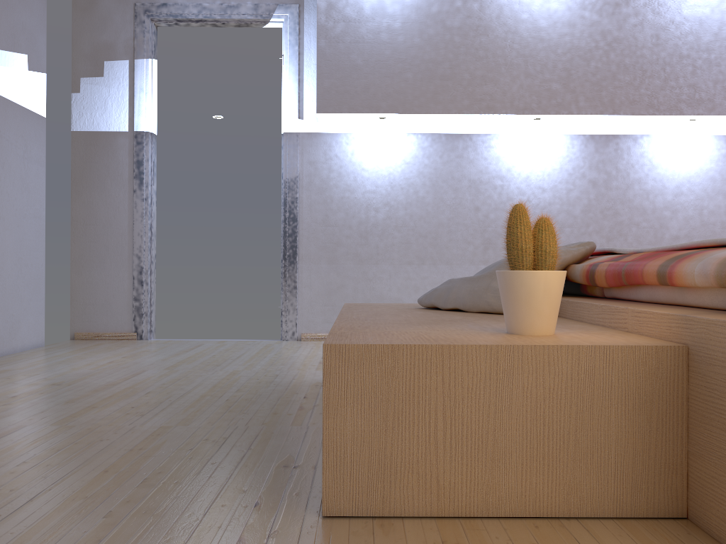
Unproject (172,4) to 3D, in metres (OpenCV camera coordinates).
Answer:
(-1.19, -1.67, 3.93)

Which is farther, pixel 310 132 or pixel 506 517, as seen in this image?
pixel 310 132

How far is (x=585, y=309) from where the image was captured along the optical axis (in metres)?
1.61

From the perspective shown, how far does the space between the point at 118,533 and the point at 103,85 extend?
11.6 ft

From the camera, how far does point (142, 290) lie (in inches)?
155

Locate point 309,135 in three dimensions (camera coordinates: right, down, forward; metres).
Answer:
(-0.34, -0.86, 3.95)

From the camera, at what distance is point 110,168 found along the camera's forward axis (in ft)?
12.9

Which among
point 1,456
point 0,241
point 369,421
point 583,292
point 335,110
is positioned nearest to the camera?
point 369,421

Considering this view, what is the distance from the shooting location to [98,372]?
269cm

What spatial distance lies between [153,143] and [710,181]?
11.5 feet

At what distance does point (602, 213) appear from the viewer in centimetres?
395

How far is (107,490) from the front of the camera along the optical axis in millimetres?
1235

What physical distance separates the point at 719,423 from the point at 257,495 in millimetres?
823

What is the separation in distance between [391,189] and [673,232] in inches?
70.9

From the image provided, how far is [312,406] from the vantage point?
201 cm

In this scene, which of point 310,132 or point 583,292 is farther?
point 310,132

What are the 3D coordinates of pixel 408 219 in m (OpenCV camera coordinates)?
(0.28, -0.33, 3.95)

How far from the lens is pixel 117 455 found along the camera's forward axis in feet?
4.82

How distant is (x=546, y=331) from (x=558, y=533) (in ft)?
1.29

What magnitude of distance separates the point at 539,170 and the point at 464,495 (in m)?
3.17

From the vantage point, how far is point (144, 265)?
3936 millimetres

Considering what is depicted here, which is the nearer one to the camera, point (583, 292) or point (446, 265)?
point (583, 292)

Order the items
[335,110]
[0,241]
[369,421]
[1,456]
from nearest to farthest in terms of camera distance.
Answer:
[369,421] < [1,456] < [0,241] < [335,110]
